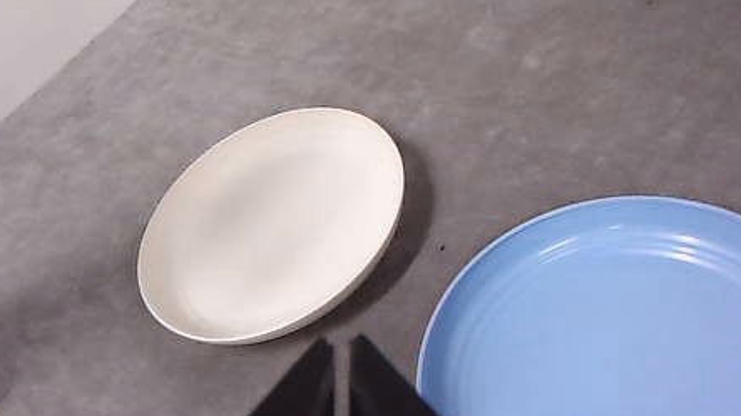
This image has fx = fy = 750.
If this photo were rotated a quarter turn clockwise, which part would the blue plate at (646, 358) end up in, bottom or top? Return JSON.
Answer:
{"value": "bottom"}
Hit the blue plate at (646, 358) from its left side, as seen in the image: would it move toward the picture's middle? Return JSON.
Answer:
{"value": "no"}
